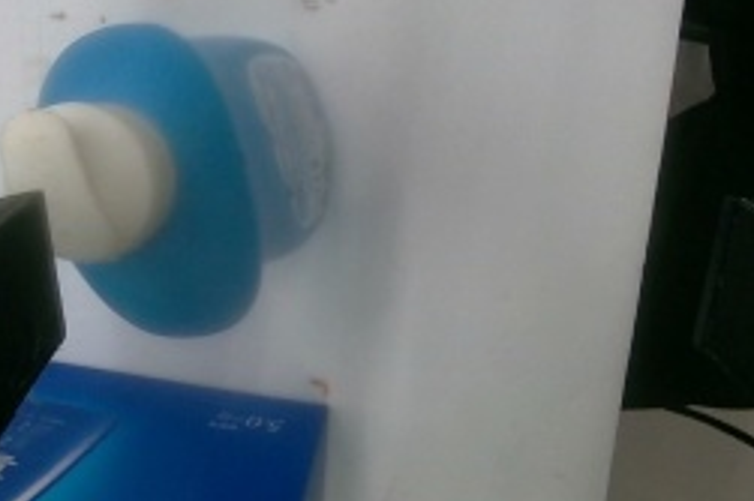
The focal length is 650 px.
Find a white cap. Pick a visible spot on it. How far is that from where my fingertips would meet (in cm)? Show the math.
Where the fingertips would meet: at (368, 235), depth ≈ 11.4 cm
White cap: at (85, 154), depth ≈ 12.5 cm
Forward = object depth - fingertip depth = 12.5 - 11.4 = 1.1 cm
Right of the fingertips ≈ -5.3 cm
Down from the fingertips ≈ -1.5 cm
Distance = sqrt(forward^2 + right^2 + down^2) = sqrt(1.1^2 + (-5.3)^2 + (-1.5)^2) = 5.6 cm
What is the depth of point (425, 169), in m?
0.31
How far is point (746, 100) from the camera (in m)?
0.39
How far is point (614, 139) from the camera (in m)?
0.29
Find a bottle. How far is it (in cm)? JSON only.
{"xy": [169, 145], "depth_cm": 14.4}
